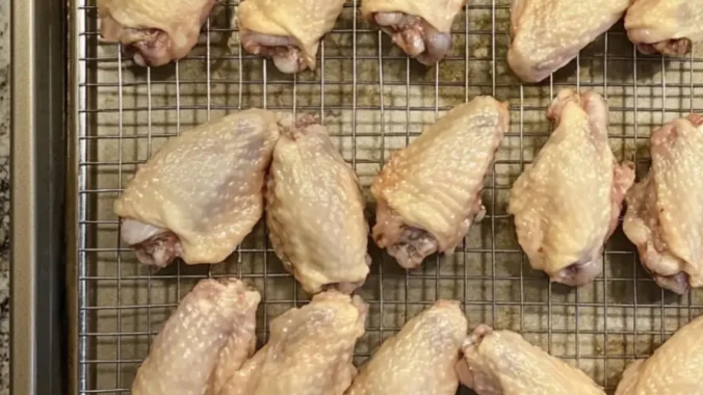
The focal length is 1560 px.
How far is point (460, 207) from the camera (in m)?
0.651
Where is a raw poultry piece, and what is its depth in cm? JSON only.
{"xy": [570, 192], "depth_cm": 64.9}
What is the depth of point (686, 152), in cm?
65.5
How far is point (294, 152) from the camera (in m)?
0.649
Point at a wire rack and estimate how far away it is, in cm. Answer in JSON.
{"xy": [493, 255], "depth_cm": 67.7}
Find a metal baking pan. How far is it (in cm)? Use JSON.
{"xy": [599, 327], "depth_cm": 67.9}
